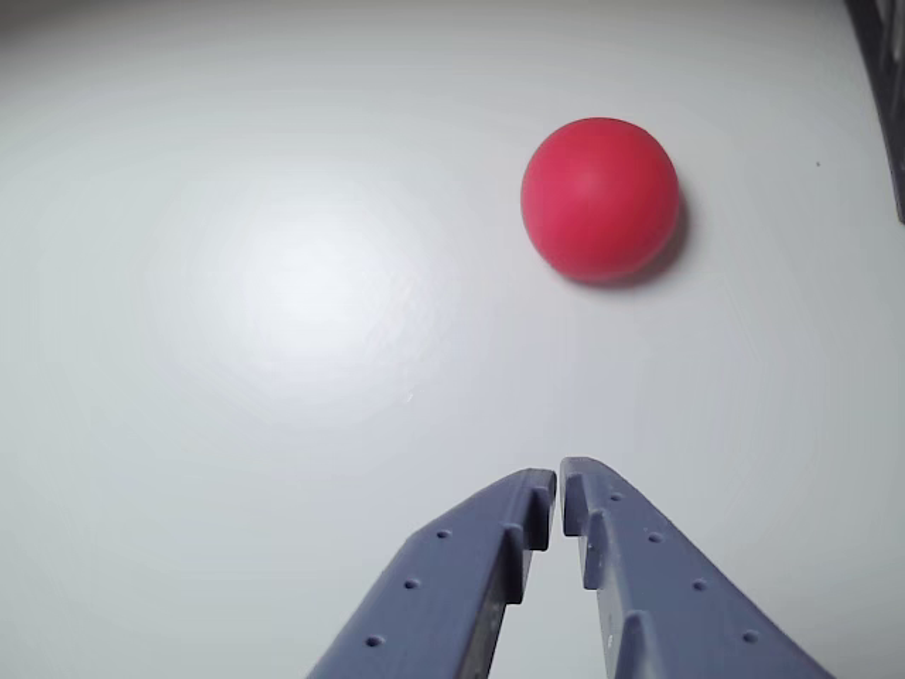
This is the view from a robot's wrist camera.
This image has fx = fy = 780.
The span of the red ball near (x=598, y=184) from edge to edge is 6 cm.
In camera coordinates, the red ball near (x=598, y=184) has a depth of 26 cm.
